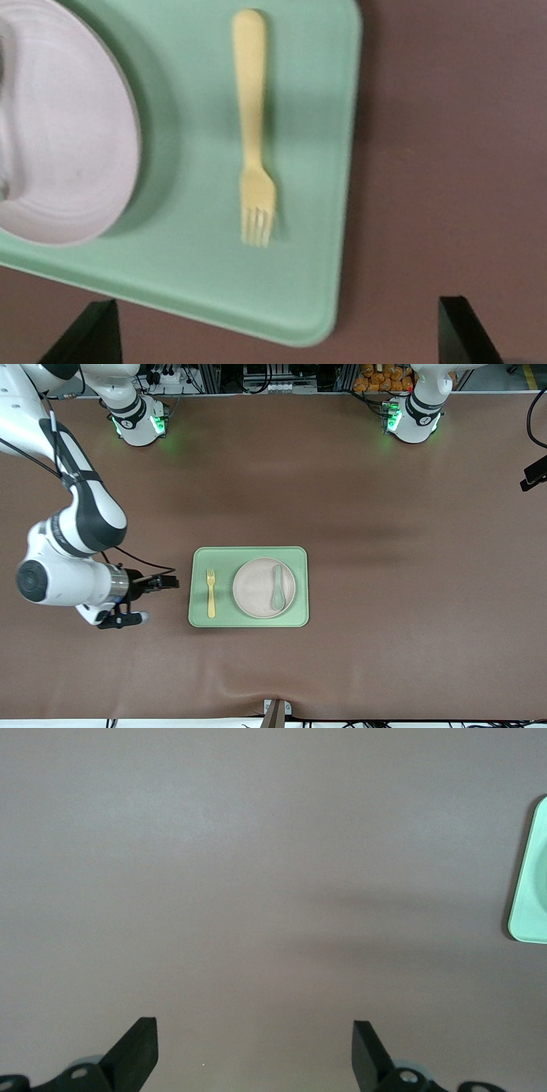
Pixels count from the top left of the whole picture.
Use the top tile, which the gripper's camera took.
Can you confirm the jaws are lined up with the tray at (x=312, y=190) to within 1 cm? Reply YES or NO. NO
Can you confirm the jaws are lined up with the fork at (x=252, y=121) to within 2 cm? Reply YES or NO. NO
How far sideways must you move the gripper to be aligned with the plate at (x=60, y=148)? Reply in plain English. Best guess: 18.1 cm left.
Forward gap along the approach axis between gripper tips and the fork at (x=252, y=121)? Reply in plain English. The fork at (x=252, y=121): 19.8 cm.
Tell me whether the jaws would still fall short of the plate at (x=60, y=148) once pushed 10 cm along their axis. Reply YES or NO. YES
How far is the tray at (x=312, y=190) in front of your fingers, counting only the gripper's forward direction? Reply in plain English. Around 19.5 cm to go.
